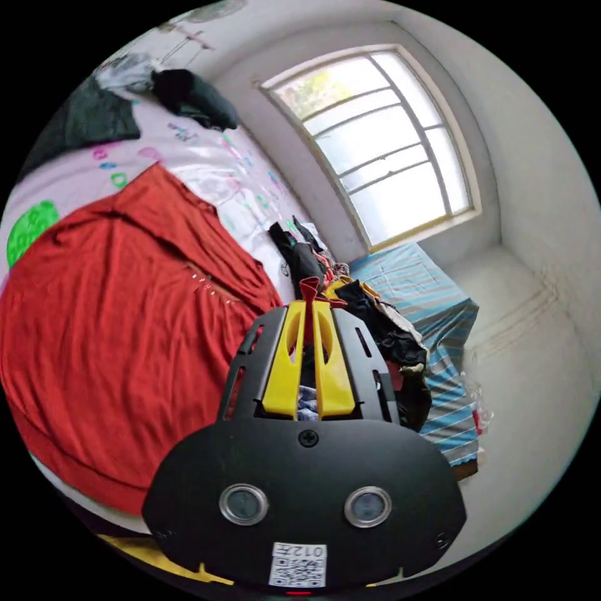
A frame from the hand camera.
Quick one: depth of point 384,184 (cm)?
It's roughly 214.5 centimeters from the lens.
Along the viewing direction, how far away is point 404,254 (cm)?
I'd estimate 224.4 centimeters.
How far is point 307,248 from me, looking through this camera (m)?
It's about 1.204 meters away.
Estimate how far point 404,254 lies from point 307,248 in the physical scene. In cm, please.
Looks like 180.8 centimeters.
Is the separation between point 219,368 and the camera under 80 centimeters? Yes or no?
yes
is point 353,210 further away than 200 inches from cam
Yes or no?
no
